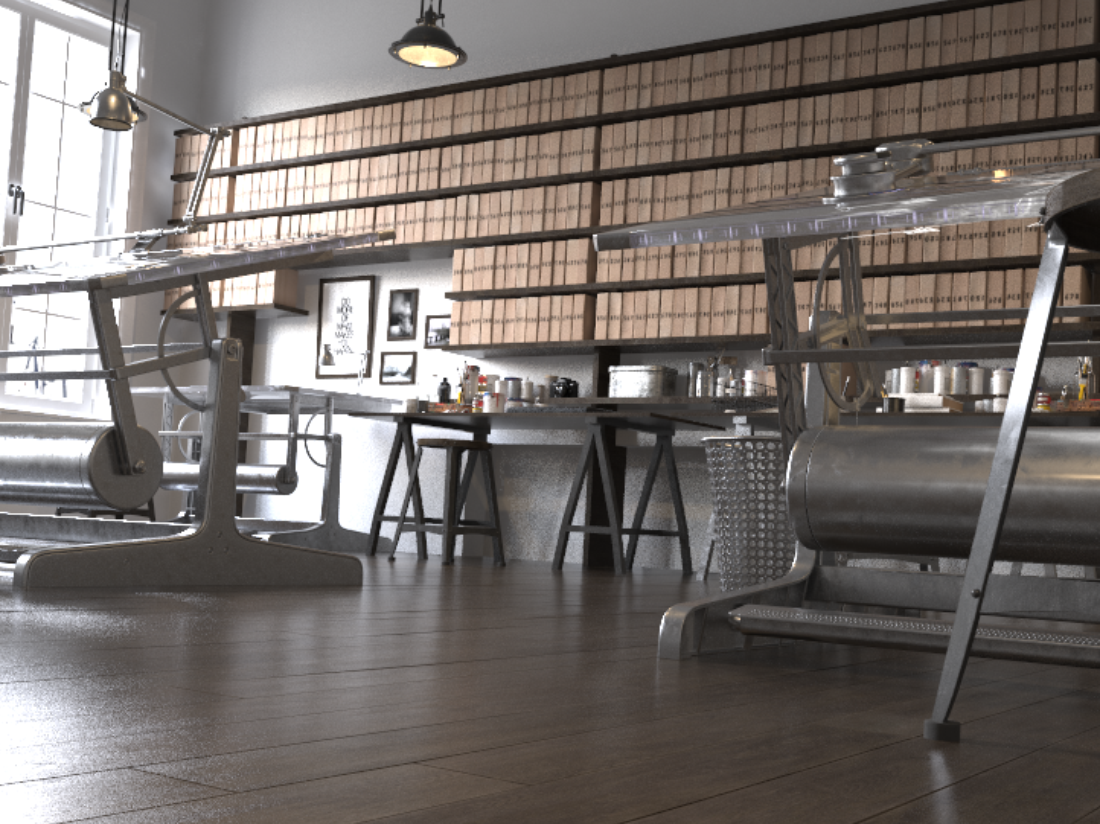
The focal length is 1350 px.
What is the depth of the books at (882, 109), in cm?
579.2
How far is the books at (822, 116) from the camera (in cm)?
593.1
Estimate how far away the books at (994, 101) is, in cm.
553.5
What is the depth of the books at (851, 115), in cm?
586.2
